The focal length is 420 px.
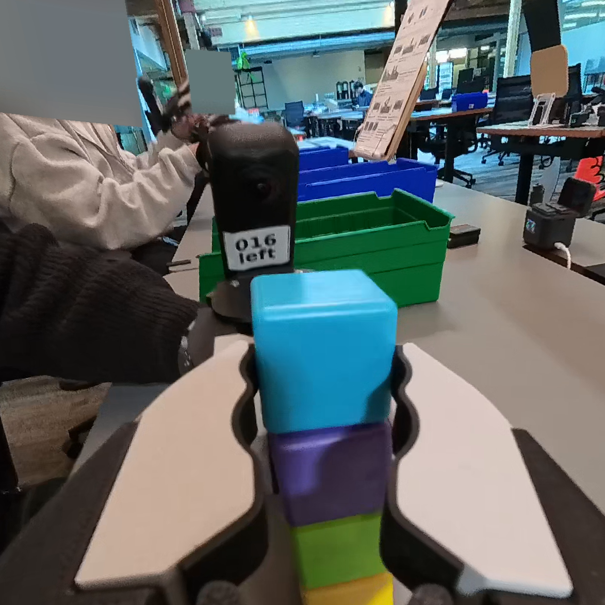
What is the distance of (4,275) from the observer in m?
0.373

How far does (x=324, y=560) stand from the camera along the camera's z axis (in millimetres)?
146

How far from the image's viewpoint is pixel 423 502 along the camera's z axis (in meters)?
0.069

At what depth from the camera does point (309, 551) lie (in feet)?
0.472

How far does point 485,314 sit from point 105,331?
0.390 metres

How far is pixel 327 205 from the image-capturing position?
649 millimetres

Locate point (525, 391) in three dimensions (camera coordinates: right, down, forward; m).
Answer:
(0.190, 0.076, 0.332)

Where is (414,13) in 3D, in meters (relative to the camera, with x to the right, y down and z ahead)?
(0.316, -0.770, 1.264)

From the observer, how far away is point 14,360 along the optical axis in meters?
0.377

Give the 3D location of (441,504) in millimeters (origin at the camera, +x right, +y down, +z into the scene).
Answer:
(26, 37, 69)

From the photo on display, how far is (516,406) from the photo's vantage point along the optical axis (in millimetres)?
317

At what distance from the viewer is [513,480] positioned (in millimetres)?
73

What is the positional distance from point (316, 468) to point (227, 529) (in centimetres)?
6.7

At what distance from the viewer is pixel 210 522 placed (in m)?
0.067
